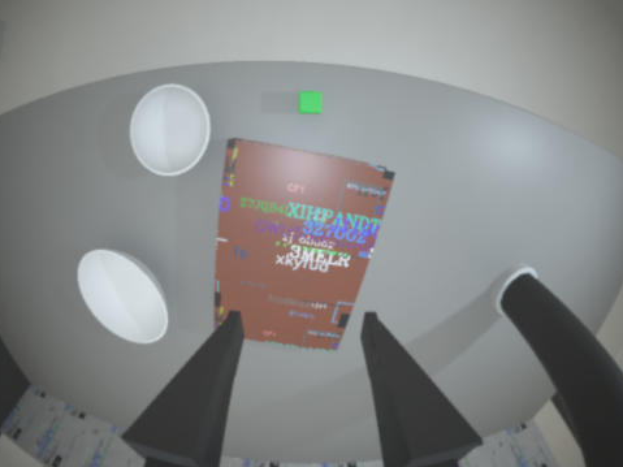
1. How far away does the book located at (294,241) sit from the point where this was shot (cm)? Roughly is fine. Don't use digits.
twenty-nine centimetres
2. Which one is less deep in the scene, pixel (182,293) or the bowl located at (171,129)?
the bowl located at (171,129)
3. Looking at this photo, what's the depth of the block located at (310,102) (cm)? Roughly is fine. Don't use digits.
twenty-four centimetres
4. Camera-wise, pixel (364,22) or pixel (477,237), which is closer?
pixel (477,237)
